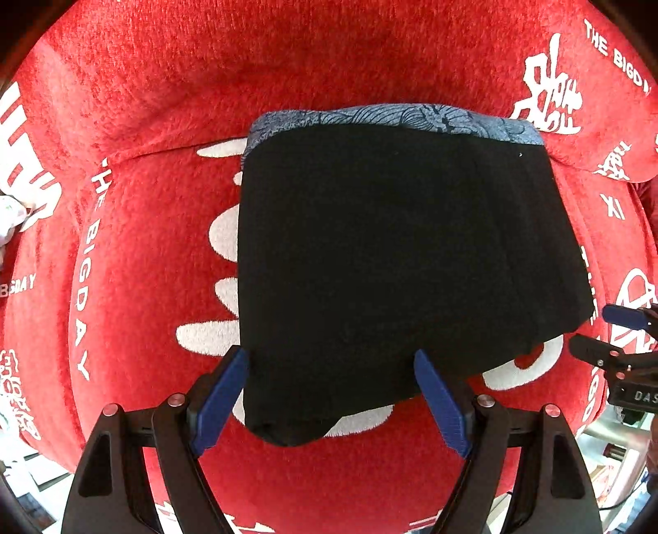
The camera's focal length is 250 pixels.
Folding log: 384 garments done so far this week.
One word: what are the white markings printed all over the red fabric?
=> Lettering
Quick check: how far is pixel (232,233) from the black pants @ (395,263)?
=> ~0.14 m
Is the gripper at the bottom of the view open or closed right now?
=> Open
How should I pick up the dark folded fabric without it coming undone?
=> Pinch all layers together, lift slowly
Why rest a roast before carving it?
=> So it keeps its juices
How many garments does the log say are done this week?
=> The log says 384 garments are done this week.
